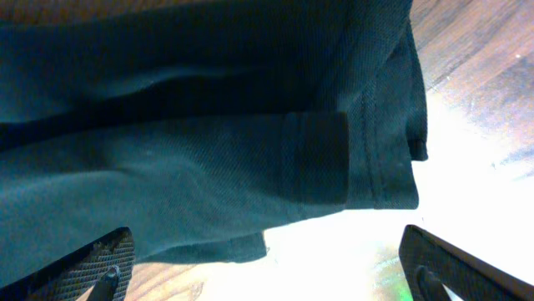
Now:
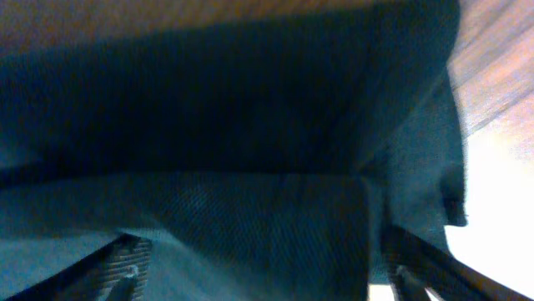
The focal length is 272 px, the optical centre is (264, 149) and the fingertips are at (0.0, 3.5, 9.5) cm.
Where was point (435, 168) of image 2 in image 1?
[402, 115]
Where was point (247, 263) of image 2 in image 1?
[264, 172]
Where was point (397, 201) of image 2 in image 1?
[373, 142]
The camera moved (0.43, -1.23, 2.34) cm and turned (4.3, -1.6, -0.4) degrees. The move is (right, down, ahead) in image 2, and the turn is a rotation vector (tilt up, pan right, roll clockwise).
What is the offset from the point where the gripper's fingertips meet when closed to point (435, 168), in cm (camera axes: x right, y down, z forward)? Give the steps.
Match in image 1: (402, 115)
Lens distortion: small
Without the rotation = (402, 115) rotated by (-4.3, 1.6, 0.4) degrees = (411, 136)
Parallax in y = 136 − 168 = -32 px
Pixels from centre = 136 − 149 = -13 px
Depth = (focal length × move down − pixels from centre × move ahead) / parallax = (272 × (-1.23) − (-13) × 2.34) / (-32) = (-334.56 − (-30.42)) / (-32) = -304.14 / (-32) = 9.5 cm
Right of the camera = (x − centre x) × depth / focal length = (435 − 264) × 9.5 / 272 = 6.0 cm
Down from the camera = (y − centre y) × depth / focal length = (168 − 149) × 9.5 / 272 = 0.7 cm
Offset = (right, down, depth) − fingertips = (6.0, 0.7, 9.5) − (0.0, 3.5, 9.5) = (6.0, -2.8, 0.0) cm
Is that point where the fingertips would close? no
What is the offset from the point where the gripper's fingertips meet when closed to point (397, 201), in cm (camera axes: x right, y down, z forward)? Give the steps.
Match in image 1: (373, 142)
Lens distortion: small
Without the rotation = (373, 142) rotated by (-4.3, 1.6, 0.4) degrees = (382, 163)
Parallax in y = 163 − 201 = -38 px
Pixels from centre = 163 − 149 = 14 px
Depth = (focal length × move down − pixels from centre × move ahead) / parallax = (272 × (-1.23) − 14 × 2.34) / (-38) = (-334.56 − 32.76) / (-38) = -367.32 / (-38) = 9.7 cm
Right of the camera = (x − centre x) × depth / focal length = (397 − 264) × 9.7 / 272 = 4.7 cm
Down from the camera = (y − centre y) × depth / focal length = (201 − 149) × 9.7 / 272 = 1.9 cm
Offset = (right, down, depth) − fingertips = (4.7, 1.9, 9.7) − (0.0, 3.5, 9.5) = (4.7, -1.6, 0.2) cm
Is that point where the fingertips would close? maybe
